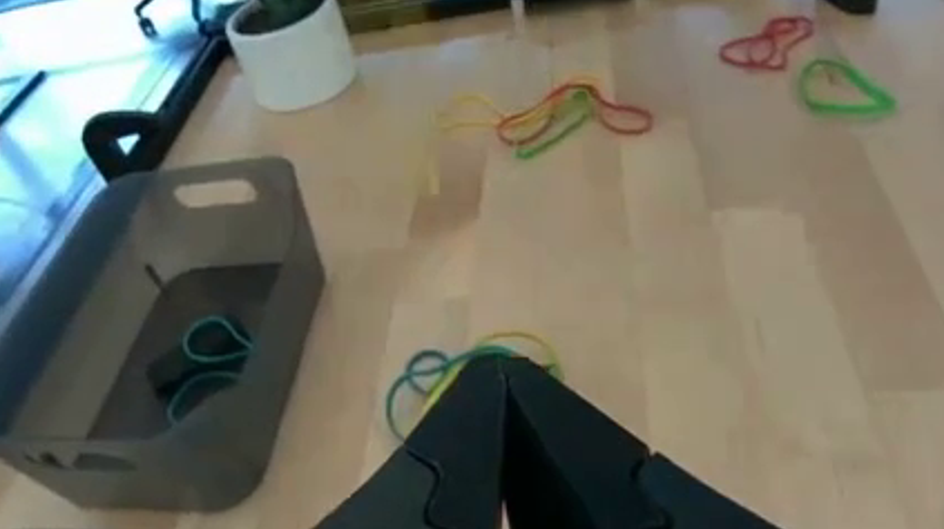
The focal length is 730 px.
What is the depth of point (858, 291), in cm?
36.8
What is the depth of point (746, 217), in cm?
42.3
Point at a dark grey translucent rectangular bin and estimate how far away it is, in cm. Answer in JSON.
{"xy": [188, 248], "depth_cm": 49.8}
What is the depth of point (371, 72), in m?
0.657
